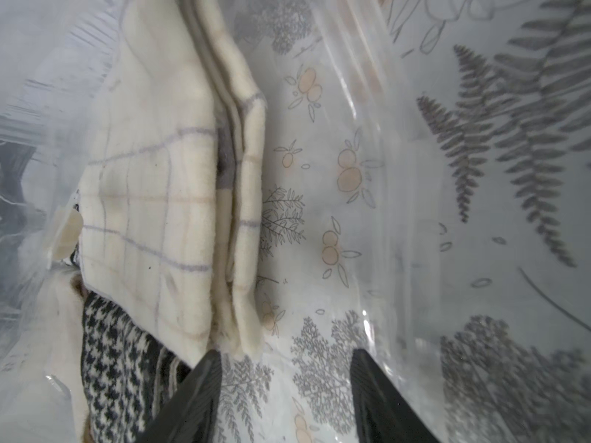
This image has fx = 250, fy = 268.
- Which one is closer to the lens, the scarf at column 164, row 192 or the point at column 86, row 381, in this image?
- The scarf at column 164, row 192, it seems.
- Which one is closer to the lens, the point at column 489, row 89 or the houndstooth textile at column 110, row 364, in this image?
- The point at column 489, row 89, it seems.
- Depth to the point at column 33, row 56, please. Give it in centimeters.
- Approximately 34.9 centimeters.
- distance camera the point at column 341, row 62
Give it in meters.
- 0.126 meters.
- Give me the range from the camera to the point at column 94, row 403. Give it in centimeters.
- 24.8 centimeters, roughly.
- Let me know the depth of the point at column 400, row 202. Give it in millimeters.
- I'd estimate 106 millimeters.
